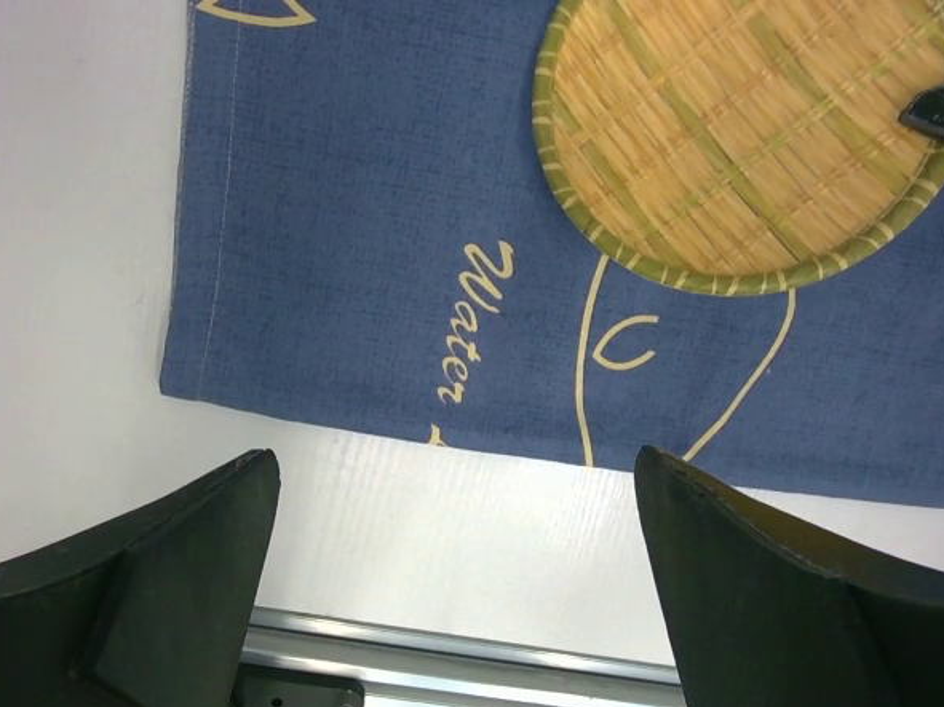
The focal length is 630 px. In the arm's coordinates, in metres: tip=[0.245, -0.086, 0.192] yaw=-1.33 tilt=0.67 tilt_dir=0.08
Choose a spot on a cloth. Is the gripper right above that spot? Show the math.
Cloth: pixel (387, 278)
Going straight down, the gripper lands at: (416, 350)
Error right in the picture ≈ -0.014 m
Error up in the picture ≈ 0.038 m
Picture right, in the arm's axes = (cos(yaw), sin(yaw)) = (cos(-1.33), sin(-1.33)) = (0.238, -0.971)
Picture up, in the arm's axes = (-sin(yaw), cos(yaw)) = (0.971, 0.238)
Move = error right × picture right + error up × picture up = -0.014 × (0.238, -0.971) + 0.038 × (0.971, 0.238) = (0.034, 0.023) m
New position = tip + move = (0.245, -0.086) + (0.034, 0.023) = (0.279, -0.063) m
Length of the move = √(0.034² + 0.023²) = 0.041 m
Lined up (within 0.02 m)? 0.041 ≥ 0.02, so no
